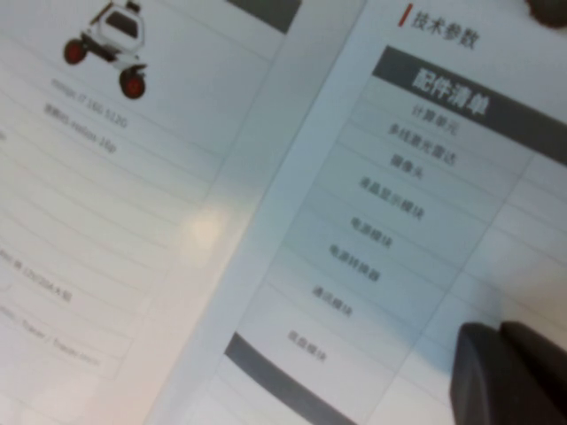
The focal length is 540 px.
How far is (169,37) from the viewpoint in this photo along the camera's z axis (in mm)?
155

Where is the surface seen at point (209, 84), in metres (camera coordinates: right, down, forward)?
(-0.021, -0.040, 0.154)

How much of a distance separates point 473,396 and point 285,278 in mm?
53

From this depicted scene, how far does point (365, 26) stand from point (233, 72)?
36mm

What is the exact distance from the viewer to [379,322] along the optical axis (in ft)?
0.402

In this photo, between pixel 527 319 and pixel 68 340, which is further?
pixel 68 340

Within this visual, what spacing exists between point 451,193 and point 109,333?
0.103 m

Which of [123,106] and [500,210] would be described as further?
[123,106]

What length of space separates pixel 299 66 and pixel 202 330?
7.6 cm

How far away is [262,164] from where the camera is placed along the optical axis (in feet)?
0.454

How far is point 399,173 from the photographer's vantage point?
120 millimetres

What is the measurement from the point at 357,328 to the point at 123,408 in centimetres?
8.1

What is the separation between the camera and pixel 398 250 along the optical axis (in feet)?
0.389

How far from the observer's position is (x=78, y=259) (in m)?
0.153

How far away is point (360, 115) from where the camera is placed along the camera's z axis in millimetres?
127

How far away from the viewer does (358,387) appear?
0.130m

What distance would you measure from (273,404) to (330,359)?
0.023 metres

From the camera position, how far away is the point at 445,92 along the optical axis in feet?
0.393

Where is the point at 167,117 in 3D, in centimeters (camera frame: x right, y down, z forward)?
(-3.4, -3.2, 15.9)

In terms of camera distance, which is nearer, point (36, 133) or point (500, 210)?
point (500, 210)

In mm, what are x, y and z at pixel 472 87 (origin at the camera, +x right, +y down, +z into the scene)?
(41, -30, 117)
